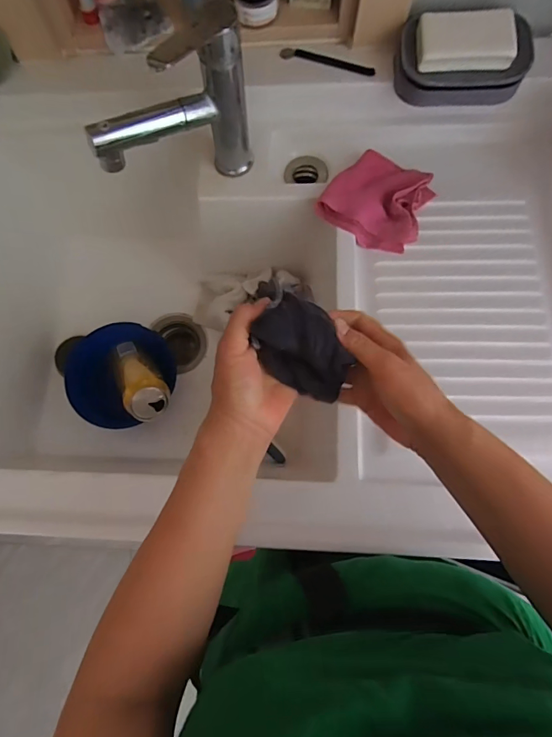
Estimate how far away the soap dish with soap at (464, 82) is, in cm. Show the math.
Edges: (393, 60), (534, 58)
Physical span ≈ 16.6 cm
Span in pixels = √((534 − 393)² + (60 − 58)²) = 141 px
Focal length ≈ 410 px
Distance from the camera = focal length × physical span ÷ span in pixels = 410 × 16.6 ÷ 141 = 48.3 cm
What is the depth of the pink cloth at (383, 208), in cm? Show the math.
Edges: (321, 194), (418, 235)
Physical span ≈ 13.5 cm
Span in pixels = √((418 − 321)² + (235 − 194)²) = 105 px
Distance from the camera = focal length × physical span ÷ span in pixels = 410 × 13.5 ÷ 105 = 52.7 cm
